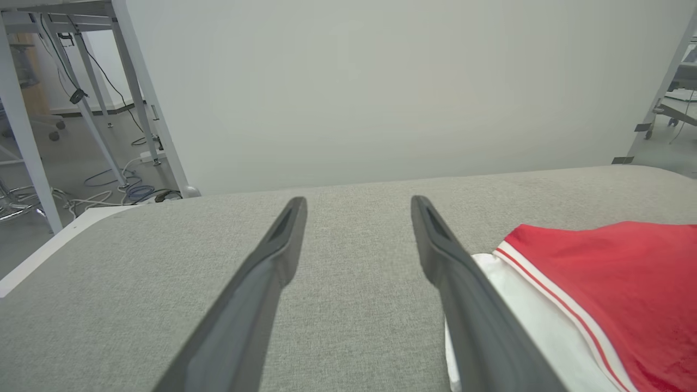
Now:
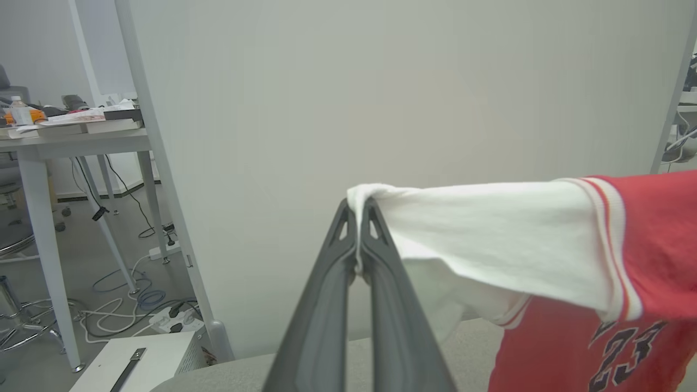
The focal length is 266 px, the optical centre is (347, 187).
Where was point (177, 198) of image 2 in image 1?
[134, 31]
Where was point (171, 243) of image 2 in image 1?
[161, 147]
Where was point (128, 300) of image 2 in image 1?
[117, 192]
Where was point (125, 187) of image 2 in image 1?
[123, 103]
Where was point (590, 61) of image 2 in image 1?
out of view
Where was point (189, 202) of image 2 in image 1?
[148, 36]
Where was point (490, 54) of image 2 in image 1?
out of view
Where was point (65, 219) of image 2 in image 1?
[59, 130]
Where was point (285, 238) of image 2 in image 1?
[257, 88]
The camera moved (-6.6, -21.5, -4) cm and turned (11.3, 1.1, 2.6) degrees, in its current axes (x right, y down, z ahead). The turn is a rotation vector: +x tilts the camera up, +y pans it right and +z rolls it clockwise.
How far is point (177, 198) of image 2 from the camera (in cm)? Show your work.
Match in image 1: (134, 31)
Lens distortion: too large to triangulate
Depth by eye ≈ 59.9 cm
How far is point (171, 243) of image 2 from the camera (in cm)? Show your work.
Match in image 1: (161, 147)
Lens distortion: small
Without the rotation = (161, 147) rotated by (-11.3, -1.1, -2.6) degrees = (154, 208)
Shift in y = 208 − 243 = -35 px
Pixels from centre = 208 − 187 = 21 px
Depth = (focal length × move down − pixels from centre × move ahead) ÷ shift = (266 × (-21.5) − 21 × (-4)) ÷ (-35) = (-5719 − (-84)) ÷ (-35) = -5635 ÷ (-35) = 161.0 cm
